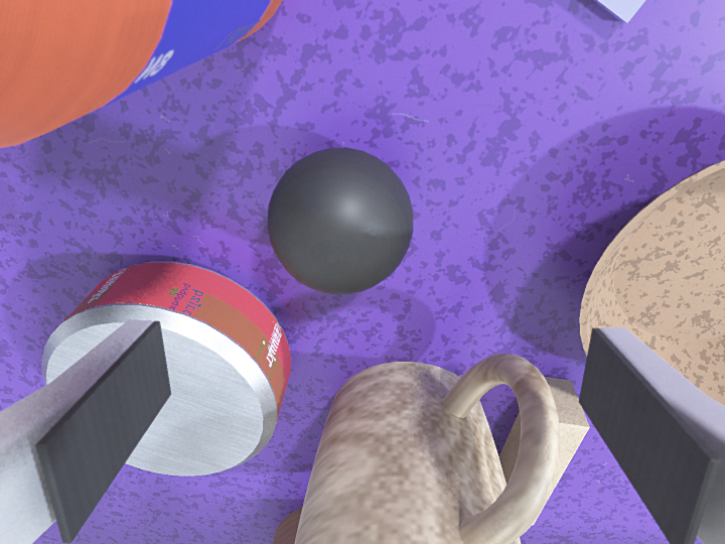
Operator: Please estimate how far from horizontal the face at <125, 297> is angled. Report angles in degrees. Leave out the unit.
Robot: 90
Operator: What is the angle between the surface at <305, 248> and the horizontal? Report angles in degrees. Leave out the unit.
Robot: 22
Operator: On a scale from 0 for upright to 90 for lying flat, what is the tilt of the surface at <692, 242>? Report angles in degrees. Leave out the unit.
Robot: 90
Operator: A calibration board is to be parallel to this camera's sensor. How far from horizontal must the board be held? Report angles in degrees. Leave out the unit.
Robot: 32
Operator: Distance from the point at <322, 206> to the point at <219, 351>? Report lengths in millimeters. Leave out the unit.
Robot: 65
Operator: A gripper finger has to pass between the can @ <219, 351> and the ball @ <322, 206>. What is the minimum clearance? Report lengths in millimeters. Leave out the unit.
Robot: 32
